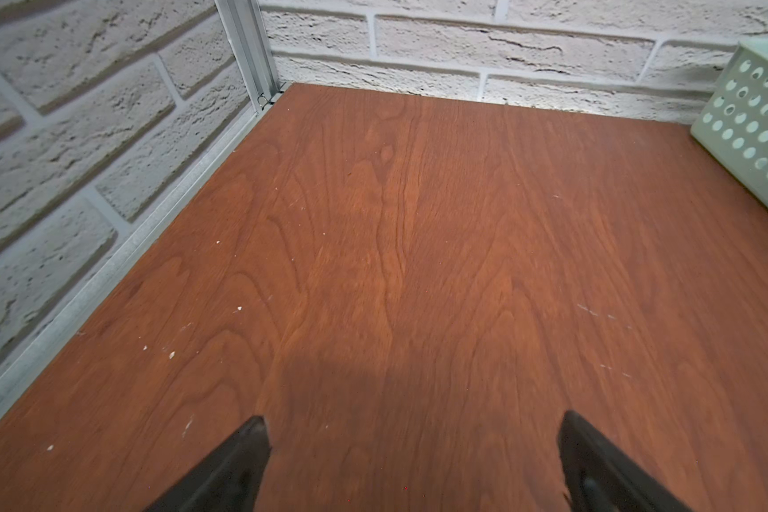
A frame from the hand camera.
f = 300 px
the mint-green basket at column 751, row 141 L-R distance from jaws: right: 30.5 centimeters
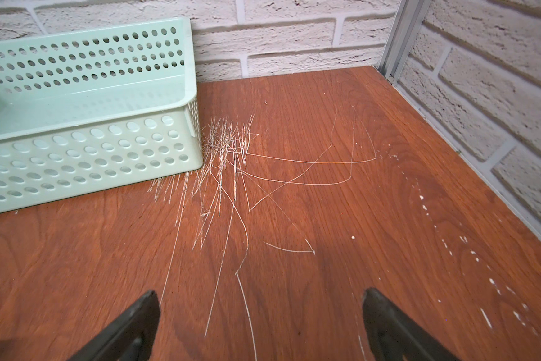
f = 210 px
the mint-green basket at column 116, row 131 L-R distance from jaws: left: 13.4 centimeters
